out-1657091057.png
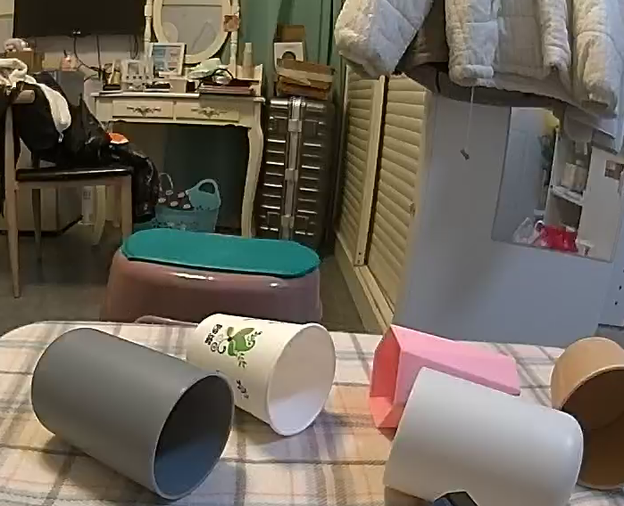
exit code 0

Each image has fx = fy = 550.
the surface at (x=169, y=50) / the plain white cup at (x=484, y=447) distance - 261.2 centimeters.
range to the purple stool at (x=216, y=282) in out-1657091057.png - 76.6 centimeters.
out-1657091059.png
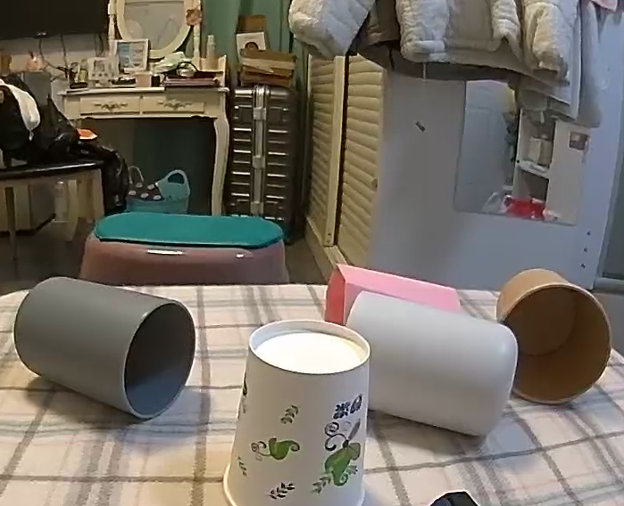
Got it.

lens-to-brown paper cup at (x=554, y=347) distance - 42.7 centimeters.
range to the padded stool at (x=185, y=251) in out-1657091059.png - 80.5 centimeters.
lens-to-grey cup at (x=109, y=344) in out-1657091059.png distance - 28.0 centimeters.
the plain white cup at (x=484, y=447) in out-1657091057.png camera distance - 25.9 centimeters.
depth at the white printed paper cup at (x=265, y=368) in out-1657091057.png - 31.8 centimeters.
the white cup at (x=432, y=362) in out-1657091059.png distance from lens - 30.2 centimeters.
